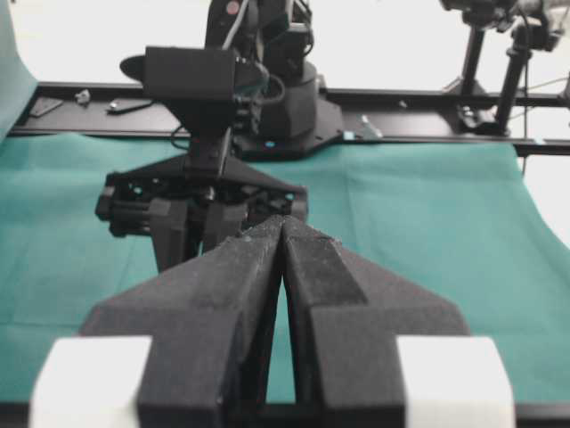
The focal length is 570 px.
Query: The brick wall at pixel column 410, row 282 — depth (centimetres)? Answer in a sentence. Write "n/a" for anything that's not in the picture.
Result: n/a
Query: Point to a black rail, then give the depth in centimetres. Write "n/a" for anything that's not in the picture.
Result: column 419, row 126, 76.4 cm
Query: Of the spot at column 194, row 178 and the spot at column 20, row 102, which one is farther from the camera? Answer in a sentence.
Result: Between the spot at column 20, row 102 and the spot at column 194, row 178, the one lying at greater depth is the spot at column 20, row 102.
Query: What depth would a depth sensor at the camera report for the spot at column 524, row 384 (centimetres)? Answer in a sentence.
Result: Measured from the camera, the spot at column 524, row 384 is 43.7 cm away.
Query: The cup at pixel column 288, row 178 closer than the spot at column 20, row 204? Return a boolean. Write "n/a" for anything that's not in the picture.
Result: n/a
